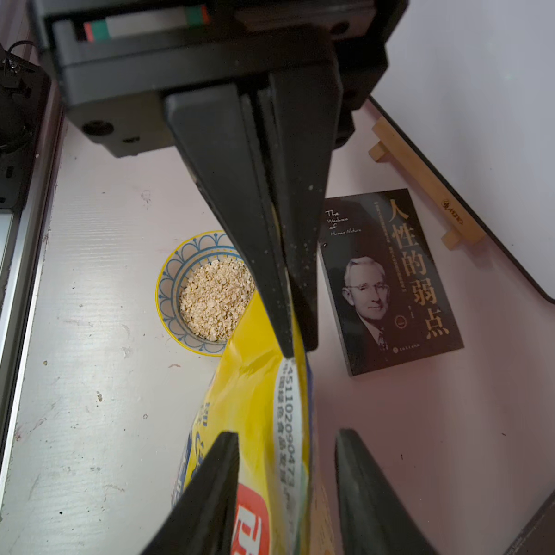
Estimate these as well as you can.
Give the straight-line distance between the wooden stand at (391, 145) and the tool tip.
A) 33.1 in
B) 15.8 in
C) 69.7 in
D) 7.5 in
B
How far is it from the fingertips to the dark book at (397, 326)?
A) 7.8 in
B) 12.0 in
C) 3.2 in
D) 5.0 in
B
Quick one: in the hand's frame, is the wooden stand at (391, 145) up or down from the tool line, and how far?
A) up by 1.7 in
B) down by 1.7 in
A
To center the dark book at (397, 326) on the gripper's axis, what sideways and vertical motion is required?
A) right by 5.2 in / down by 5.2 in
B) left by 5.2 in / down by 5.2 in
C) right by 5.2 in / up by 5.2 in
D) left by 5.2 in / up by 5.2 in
A
